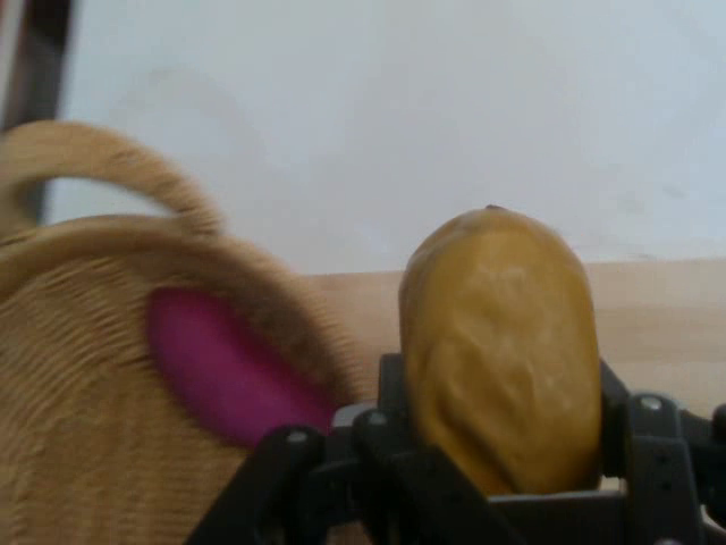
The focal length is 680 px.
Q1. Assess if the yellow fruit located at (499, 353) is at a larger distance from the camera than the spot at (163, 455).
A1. no

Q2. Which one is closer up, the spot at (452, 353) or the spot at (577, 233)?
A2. The spot at (452, 353) is closer.

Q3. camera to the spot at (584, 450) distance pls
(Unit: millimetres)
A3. 138 millimeters or so.

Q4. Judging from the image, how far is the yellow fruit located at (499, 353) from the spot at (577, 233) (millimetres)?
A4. approx 220 millimeters

